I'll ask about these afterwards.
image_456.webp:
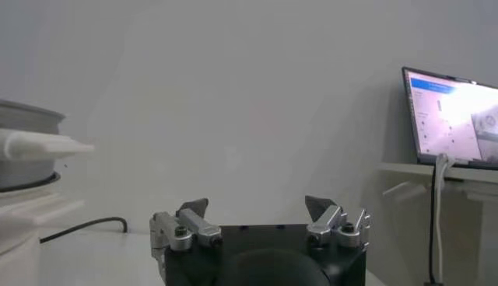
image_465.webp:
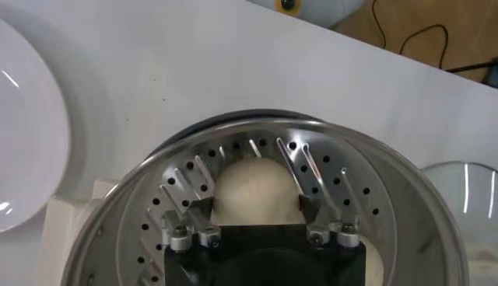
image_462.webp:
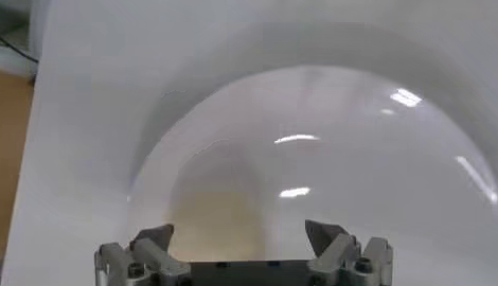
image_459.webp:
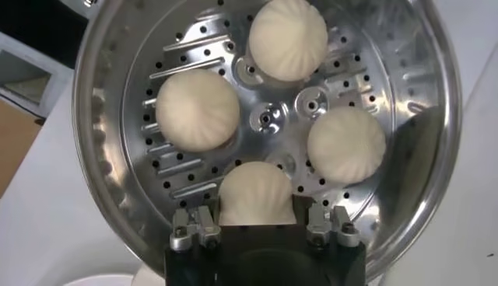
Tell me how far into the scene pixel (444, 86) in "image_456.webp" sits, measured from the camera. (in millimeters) About 655 mm
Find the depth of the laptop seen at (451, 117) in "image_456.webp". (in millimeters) About 627 mm
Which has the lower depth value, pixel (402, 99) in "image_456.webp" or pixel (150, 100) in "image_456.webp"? Pixel (150, 100) in "image_456.webp"
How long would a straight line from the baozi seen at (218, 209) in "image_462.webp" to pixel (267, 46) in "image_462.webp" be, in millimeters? About 146 mm
